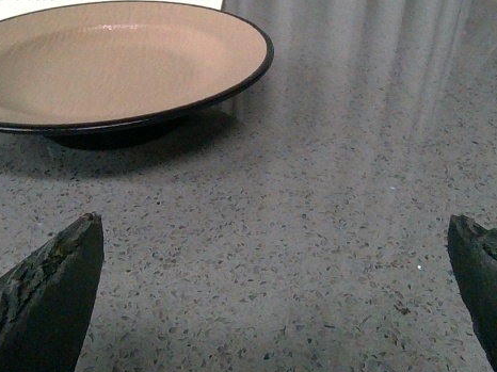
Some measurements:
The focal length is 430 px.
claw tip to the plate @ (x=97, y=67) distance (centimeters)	26.4
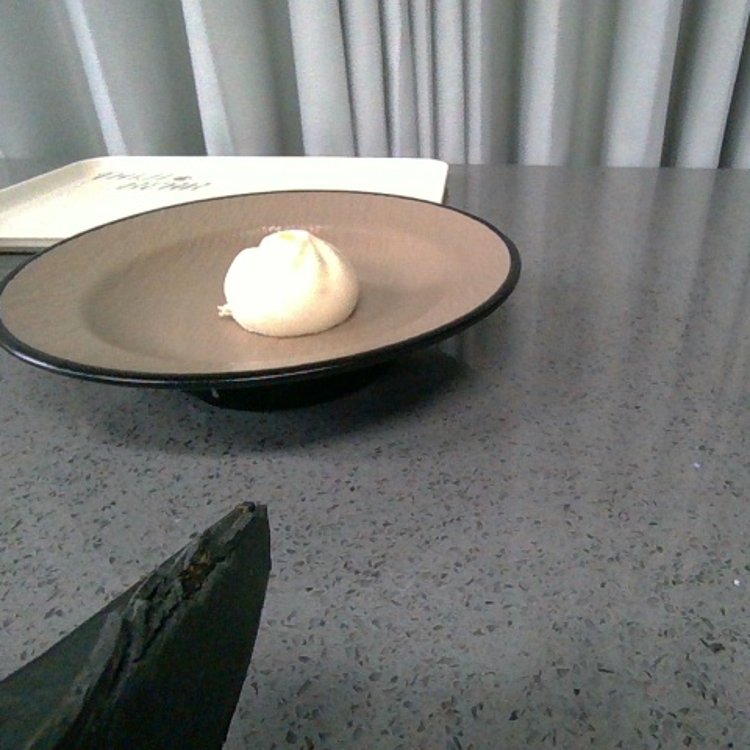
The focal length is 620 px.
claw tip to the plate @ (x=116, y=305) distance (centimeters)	25.2
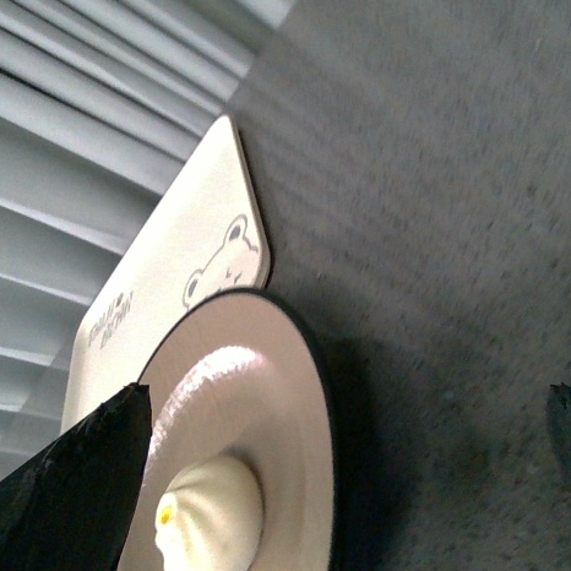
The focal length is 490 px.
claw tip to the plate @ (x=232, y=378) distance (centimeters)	17.8
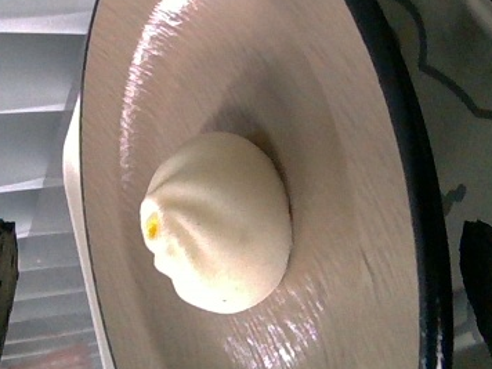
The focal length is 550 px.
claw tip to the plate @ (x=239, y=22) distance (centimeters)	9.2
